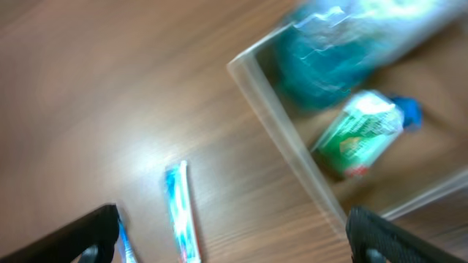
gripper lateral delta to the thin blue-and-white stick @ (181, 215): 7.1 cm left.
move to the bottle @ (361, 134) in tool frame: 14.0 cm right, 4.5 cm down and 16.1 cm forward.
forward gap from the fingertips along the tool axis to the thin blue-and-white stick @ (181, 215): 16.7 cm.
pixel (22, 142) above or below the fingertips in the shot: Above.
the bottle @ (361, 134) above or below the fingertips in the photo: Above.
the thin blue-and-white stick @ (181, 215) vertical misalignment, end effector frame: 17.0 cm down.
